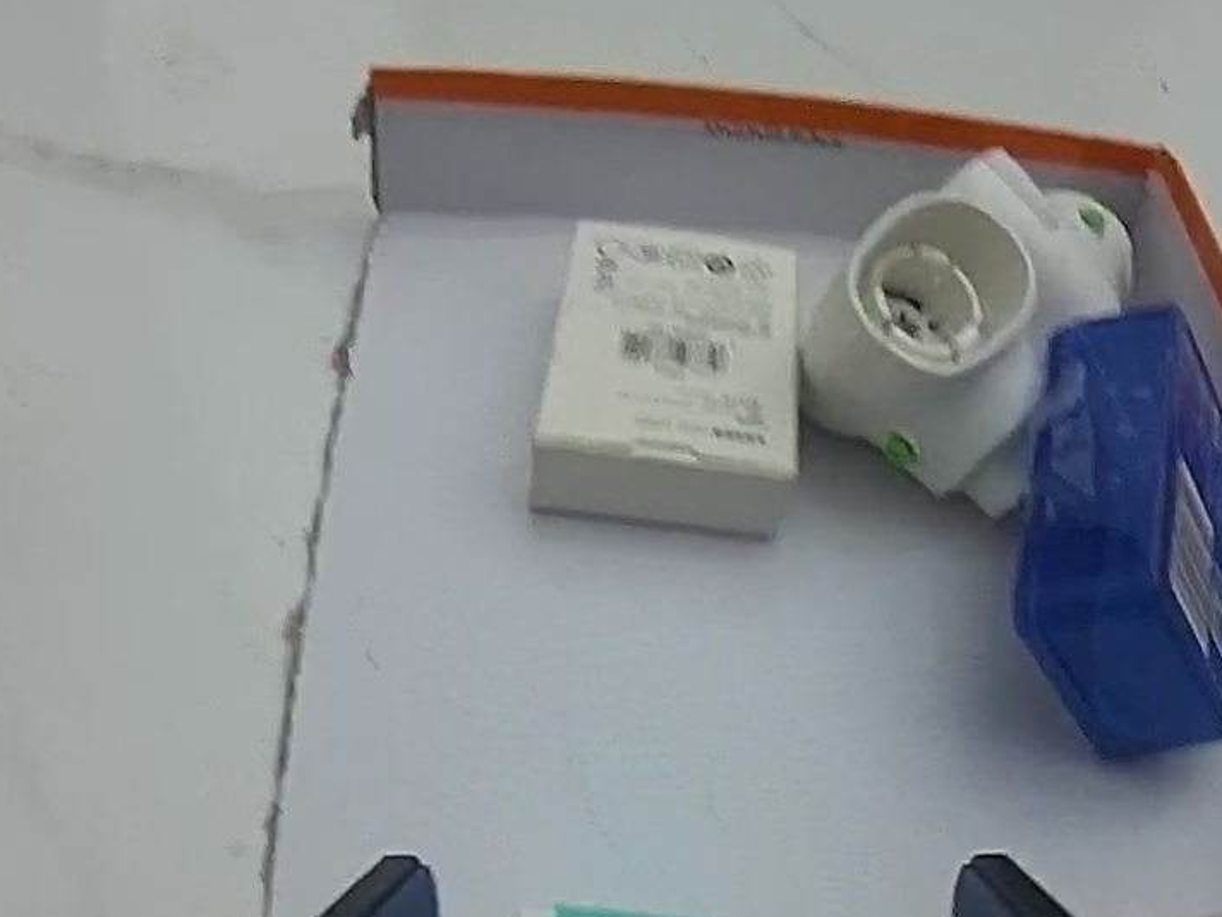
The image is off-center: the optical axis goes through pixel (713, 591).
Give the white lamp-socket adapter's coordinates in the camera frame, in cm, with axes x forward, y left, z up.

(29.3, -5.6, 6.2)

